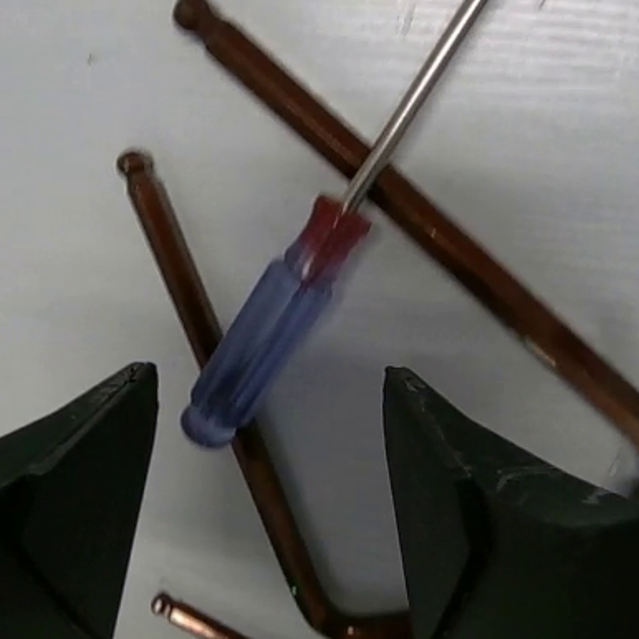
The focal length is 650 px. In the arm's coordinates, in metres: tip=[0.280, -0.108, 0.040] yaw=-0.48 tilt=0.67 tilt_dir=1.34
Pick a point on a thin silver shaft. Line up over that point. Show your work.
Thin silver shaft: at (411, 103)
Going straight down, the gripper lands at: (282, 359)
Error right in the picture ≈ 0.029 m
Error up in the picture ≈ 0.061 m
Picture right, in the arm's axes = (cos(yaw), sin(yaw)) = (cos(-0.48), sin(-0.48)) = (0.887, -0.462)
Picture up, in the arm's axes = (-sin(yaw), cos(yaw)) = (0.462, 0.887)
Move = error right * picture right + error up * picture up = 0.029 * (0.887, -0.462) + 0.061 * (0.462, 0.887) = (0.054, 0.041) m
Goal = tip + move = (0.280, -0.108) + (0.054, 0.041) = (0.334, -0.067) m
Distance to move = sqrt(0.054^2 + 0.041^2) = 0.068 m
Lined up to begin with (within 0.02 m)? 0.068 >= 0.02, so no
